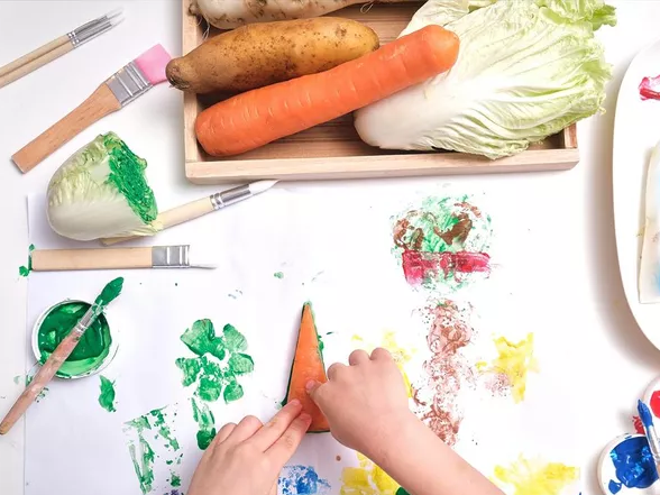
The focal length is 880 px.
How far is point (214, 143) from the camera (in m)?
0.668
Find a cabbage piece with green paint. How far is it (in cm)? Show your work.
Location: (102, 193)
Endpoints: (48, 198), (150, 189)
Size in pixels = sqrt((150 - 48)^2 + (198 - 189)^2) = 102 px
Real size: about 7.6 cm
Depth = focal length * real size / size in pixels = 880 * 7.6 / 102 = 65.6 cm
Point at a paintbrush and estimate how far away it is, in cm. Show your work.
Location: (116, 258)
Endpoints: (30, 260), (214, 265)
Size in pixels = sqrt((214 - 30)^2 + (265 - 260)^2) = 184 px
Real size: about 14.4 cm
Depth = focal length * real size / size in pixels = 880 * 14.4 / 184 = 68.9 cm
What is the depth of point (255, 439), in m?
0.645
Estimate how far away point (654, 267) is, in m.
0.673
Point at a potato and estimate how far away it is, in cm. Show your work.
Location: (271, 53)
Endpoints: (167, 75), (374, 33)
Size in pixels = sqrt((374 - 167)^2 + (75 - 33)^2) = 211 px
Real size: about 15.8 cm
Depth = focal length * real size / size in pixels = 880 * 15.8 / 211 = 65.9 cm
